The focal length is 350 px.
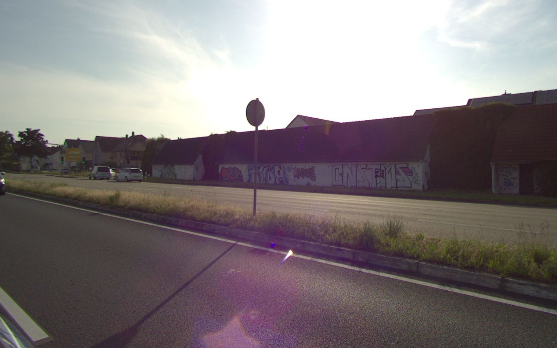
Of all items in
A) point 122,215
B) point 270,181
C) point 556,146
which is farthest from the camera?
point 270,181

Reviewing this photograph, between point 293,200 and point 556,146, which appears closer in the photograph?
point 293,200

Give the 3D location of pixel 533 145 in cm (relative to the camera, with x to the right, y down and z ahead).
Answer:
(1727, -183, 2326)

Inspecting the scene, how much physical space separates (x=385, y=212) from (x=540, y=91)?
40.5 metres

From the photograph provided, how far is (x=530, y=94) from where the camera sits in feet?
133

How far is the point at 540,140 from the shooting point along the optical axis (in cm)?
2319

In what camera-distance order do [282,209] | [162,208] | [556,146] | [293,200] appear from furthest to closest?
[556,146]
[293,200]
[282,209]
[162,208]

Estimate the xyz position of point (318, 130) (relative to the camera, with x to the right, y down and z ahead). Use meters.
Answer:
(4.40, -4.64, 38.41)

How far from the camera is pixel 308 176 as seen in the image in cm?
3633

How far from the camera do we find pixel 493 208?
15.3 meters

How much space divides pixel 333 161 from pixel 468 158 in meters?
11.7

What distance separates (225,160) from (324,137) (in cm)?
1477

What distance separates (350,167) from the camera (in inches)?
1296

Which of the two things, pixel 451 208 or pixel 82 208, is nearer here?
pixel 82 208

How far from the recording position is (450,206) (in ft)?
52.3

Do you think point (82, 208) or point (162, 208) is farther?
point (82, 208)

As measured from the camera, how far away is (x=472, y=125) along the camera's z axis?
1094 inches

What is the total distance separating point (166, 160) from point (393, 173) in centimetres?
3810

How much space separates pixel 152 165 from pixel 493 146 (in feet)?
159

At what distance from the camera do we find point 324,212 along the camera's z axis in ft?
39.2

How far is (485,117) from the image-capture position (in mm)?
27094

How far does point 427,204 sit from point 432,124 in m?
14.8

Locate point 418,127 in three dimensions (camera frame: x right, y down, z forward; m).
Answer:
(12.19, -3.92, 30.24)
